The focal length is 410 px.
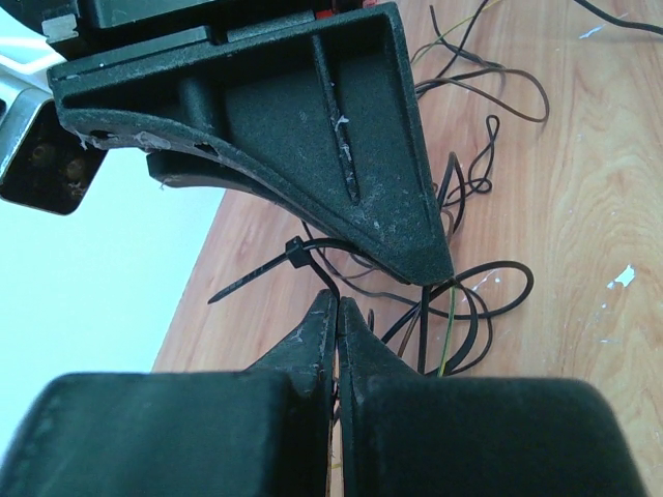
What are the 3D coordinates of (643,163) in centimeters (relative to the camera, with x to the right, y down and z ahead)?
(13.6, -4.0, 17.7)

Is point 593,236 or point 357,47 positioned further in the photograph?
point 593,236

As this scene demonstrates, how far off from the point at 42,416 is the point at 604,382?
0.176m

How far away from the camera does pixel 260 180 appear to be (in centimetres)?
11.9

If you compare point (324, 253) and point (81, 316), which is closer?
point (324, 253)

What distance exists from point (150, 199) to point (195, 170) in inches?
18.86

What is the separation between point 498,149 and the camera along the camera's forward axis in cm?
24.6

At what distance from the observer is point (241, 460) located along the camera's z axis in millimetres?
31

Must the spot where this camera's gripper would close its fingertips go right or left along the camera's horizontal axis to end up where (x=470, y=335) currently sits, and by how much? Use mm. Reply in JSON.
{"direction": "right", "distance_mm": 67}

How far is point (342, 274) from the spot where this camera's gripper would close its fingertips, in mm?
158

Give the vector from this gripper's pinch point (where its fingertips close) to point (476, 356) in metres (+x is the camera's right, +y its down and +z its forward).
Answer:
(0.068, 0.032, 0.046)

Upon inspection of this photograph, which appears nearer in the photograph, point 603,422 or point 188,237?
point 603,422

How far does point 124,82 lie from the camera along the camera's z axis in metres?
0.110

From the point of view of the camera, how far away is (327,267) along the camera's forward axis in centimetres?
32.6

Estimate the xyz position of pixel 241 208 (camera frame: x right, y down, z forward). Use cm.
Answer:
(-13.0, -5.9, 54.7)

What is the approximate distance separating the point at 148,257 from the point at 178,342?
0.143 meters

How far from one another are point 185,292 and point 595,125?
1.670 ft

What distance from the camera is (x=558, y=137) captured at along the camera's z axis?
21.7 cm

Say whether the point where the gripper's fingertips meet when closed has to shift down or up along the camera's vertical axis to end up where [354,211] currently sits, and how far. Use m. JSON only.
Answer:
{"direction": "up", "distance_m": 0.030}

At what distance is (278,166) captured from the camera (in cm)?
11.9

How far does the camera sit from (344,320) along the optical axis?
114 millimetres

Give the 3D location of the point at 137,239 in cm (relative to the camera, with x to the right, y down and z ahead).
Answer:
(-28.2, -1.8, 56.5)

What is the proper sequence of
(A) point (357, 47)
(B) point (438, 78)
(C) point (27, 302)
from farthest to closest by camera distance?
(C) point (27, 302) → (B) point (438, 78) → (A) point (357, 47)

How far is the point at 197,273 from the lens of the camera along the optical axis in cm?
56.4

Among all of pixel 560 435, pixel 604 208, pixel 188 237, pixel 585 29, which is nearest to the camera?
pixel 560 435

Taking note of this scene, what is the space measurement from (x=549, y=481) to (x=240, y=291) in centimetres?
41.9

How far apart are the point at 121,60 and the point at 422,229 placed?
97 mm
